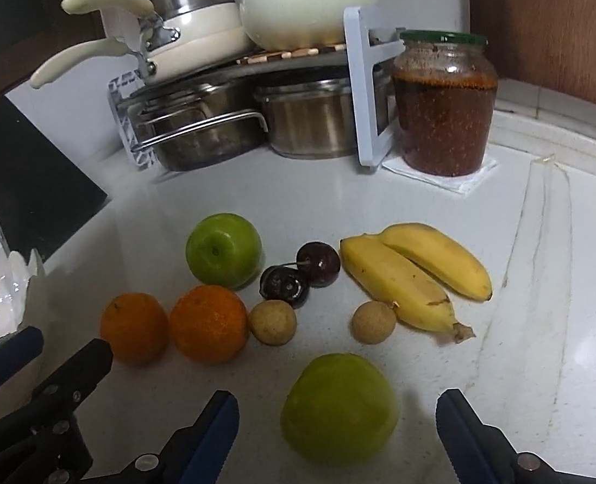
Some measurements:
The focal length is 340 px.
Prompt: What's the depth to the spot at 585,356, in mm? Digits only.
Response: 130

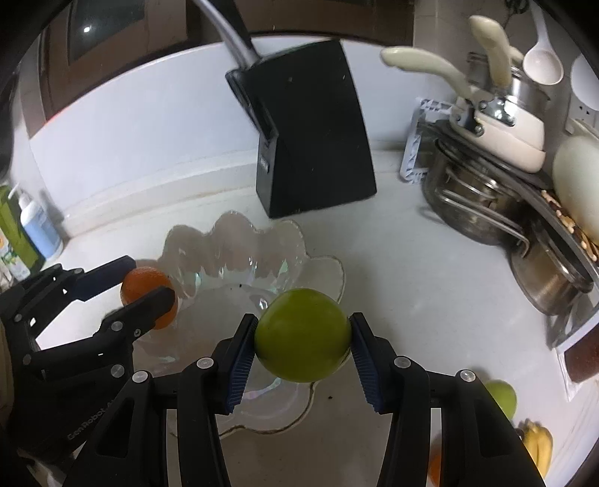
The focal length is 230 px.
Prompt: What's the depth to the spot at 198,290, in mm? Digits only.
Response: 211

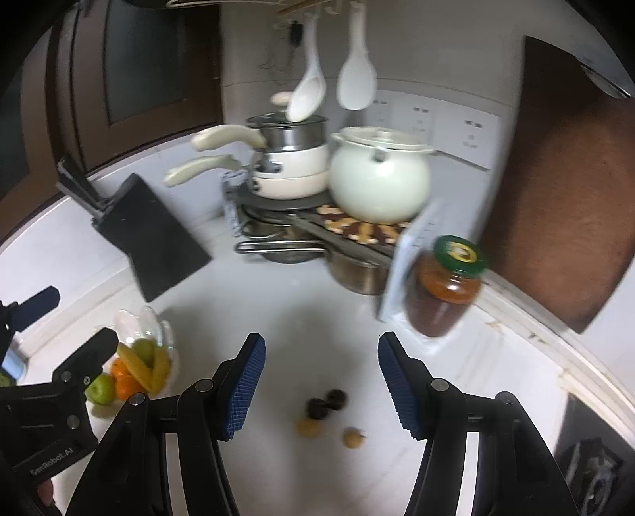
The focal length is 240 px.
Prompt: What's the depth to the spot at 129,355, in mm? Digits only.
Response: 237

